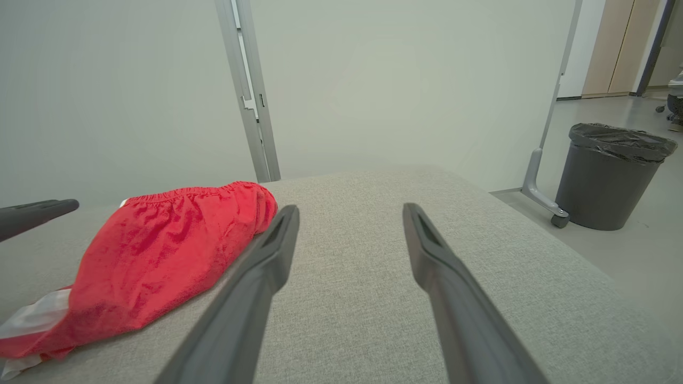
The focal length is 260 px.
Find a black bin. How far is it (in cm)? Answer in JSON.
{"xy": [613, 176], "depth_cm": 79.4}
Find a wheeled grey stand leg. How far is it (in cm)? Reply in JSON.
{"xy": [541, 198], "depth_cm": 100.2}
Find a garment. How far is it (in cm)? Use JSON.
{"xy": [159, 261], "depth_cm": 26.9}
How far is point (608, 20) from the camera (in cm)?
252.2
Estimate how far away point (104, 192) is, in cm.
74.6
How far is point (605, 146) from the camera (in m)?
0.771
